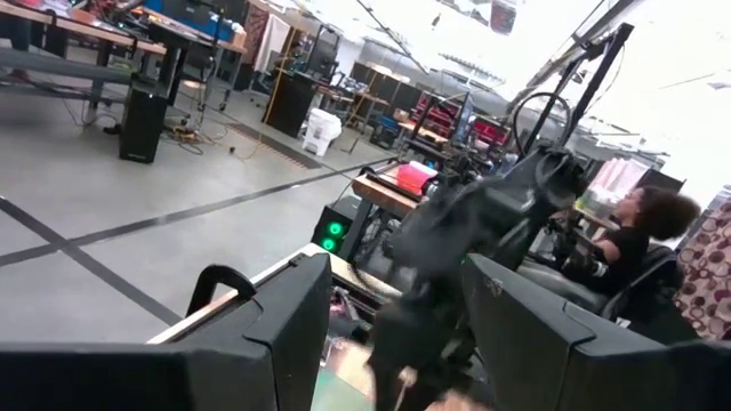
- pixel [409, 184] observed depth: 7 feet
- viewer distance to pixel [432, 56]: 18 feet
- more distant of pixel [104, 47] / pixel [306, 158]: pixel [306, 158]
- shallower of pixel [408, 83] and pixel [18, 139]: pixel [18, 139]
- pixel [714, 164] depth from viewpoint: 14 feet
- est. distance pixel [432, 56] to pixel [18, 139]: 16 feet
